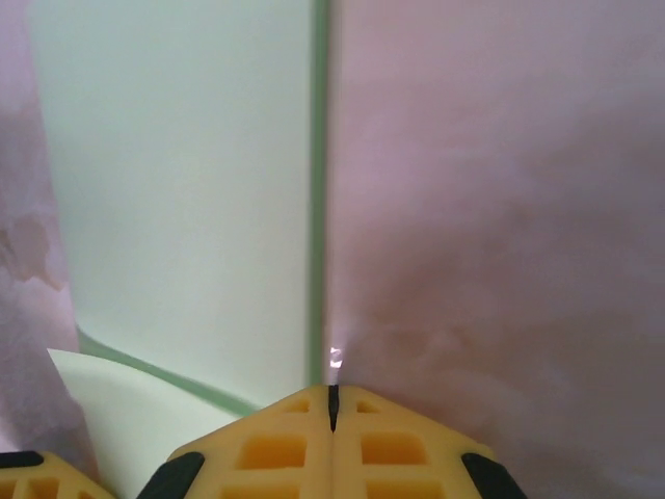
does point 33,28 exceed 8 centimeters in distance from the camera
yes
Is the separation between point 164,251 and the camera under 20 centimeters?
yes
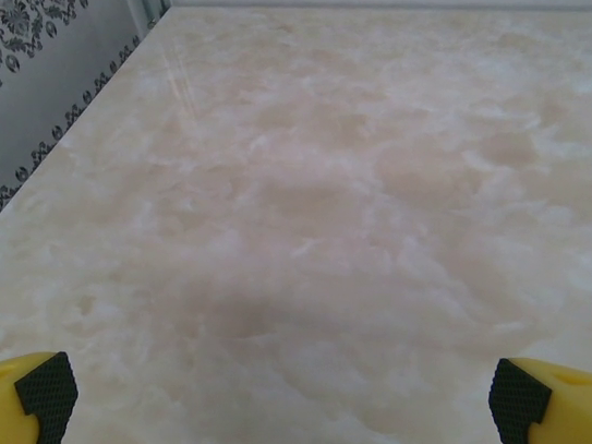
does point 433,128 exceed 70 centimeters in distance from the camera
no
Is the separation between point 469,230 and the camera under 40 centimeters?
yes
